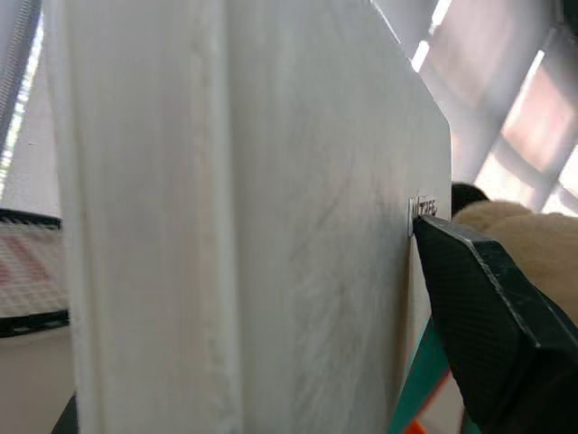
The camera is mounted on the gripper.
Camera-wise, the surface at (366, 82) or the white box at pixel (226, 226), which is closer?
white box at pixel (226, 226)
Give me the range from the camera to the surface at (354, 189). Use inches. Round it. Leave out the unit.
3
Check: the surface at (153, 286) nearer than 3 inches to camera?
Yes
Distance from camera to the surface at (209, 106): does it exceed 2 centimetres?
Yes
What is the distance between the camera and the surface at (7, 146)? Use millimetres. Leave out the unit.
698
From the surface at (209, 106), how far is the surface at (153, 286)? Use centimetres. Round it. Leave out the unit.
2
